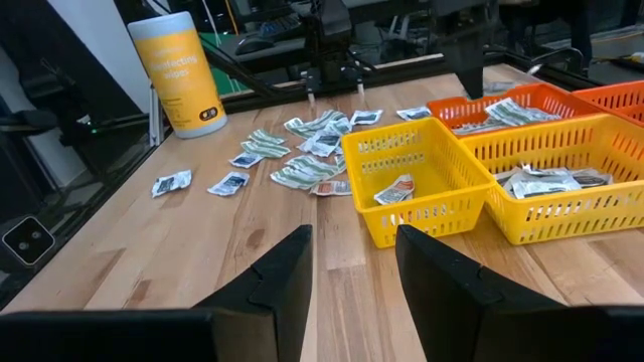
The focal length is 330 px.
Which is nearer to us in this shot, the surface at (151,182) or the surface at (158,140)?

The surface at (151,182).

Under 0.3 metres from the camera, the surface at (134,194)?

No.

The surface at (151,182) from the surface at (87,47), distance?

2.423 metres.

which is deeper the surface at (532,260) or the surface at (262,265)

The surface at (532,260).

